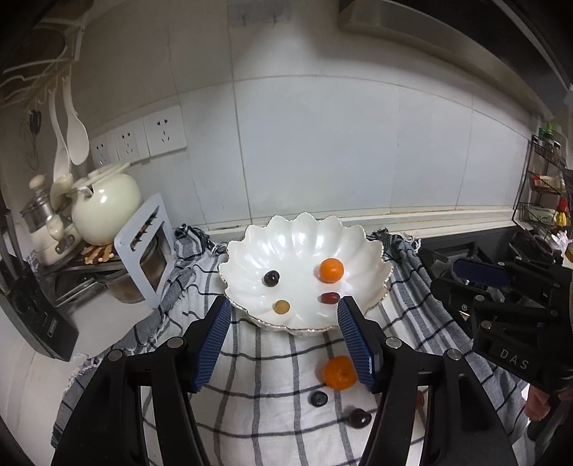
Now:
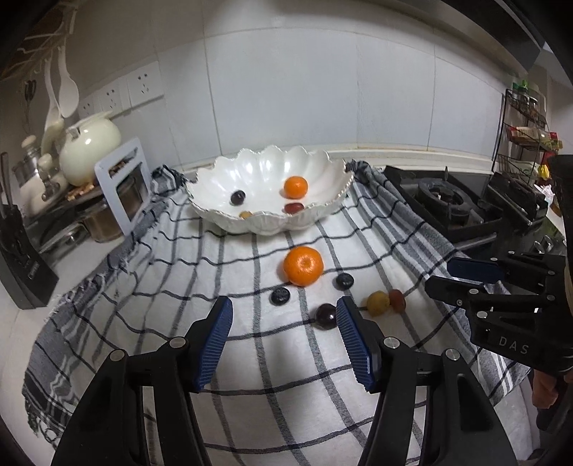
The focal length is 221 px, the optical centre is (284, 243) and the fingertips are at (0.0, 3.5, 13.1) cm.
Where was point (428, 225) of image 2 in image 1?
[456, 324]
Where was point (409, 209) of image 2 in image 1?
[441, 305]
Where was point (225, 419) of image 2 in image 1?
out of view
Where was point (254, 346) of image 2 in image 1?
[295, 442]
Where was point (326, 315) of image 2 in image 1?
[359, 419]
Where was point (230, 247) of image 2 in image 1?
[267, 340]
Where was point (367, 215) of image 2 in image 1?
[400, 306]
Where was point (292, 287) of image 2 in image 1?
[329, 389]
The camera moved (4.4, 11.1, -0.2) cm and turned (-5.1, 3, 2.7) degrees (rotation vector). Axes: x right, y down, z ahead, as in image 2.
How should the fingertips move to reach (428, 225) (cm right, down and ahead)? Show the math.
In image 1: (456, 324)
Lens distortion: too large to triangulate
Depth ≈ 26.3 cm
Right of the camera ≈ 20.5 cm
Down from the camera ≈ -2.6 cm
Offset = (right, down, depth) - fingertips = (20.5, -2.6, 26.3) - (0.0, 3.5, 13.1) = (20.5, -6.1, 13.2) cm
Between the fingers? no
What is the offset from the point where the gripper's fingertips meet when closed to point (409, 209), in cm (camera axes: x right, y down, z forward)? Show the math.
In image 1: (441, 305)
Lens distortion: too large to triangulate
Depth ≈ 29.4 cm
Right of the camera ≈ 19.2 cm
Down from the camera ≈ -5.1 cm
Offset = (right, down, depth) - fingertips = (19.2, -5.1, 29.4) - (0.0, 3.5, 13.1) = (19.2, -8.6, 16.3) cm
Between the fingers? no
